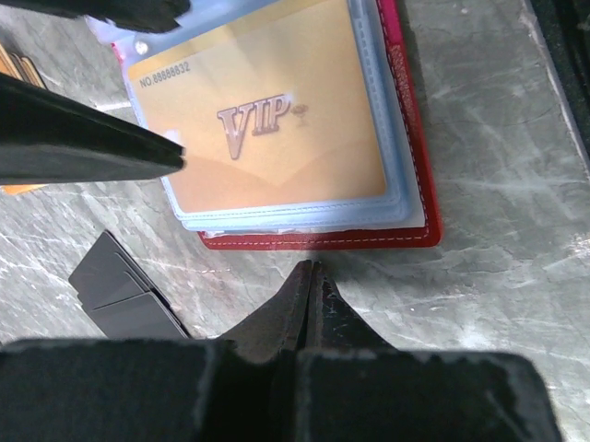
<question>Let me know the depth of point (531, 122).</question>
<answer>Roughly 0.091 metres from the viewpoint.</answer>
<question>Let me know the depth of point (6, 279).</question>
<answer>Roughly 0.347 metres from the viewpoint.</answer>
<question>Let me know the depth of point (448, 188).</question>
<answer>Roughly 0.110 metres from the viewpoint.</answer>
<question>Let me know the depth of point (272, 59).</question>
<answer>Roughly 0.109 metres from the viewpoint.</answer>
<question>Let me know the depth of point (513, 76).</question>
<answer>Roughly 0.089 metres from the viewpoint.</answer>
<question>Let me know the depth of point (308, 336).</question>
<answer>Roughly 0.081 metres from the viewpoint.</answer>
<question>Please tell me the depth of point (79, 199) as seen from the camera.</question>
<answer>Estimated at 0.220 metres.</answer>
